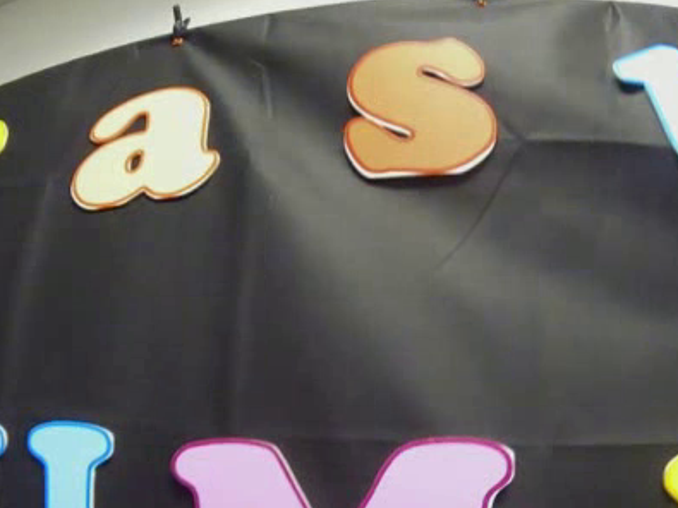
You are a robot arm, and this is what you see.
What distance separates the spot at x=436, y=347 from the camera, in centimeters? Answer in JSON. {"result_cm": 54.1}
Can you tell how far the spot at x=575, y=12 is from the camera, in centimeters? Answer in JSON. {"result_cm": 77.1}
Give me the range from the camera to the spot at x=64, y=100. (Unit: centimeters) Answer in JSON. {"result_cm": 84.3}
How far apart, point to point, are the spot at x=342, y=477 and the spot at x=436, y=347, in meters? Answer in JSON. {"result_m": 0.176}
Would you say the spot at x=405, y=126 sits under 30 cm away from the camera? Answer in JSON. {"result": false}
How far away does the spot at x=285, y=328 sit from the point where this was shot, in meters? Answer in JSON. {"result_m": 0.579}
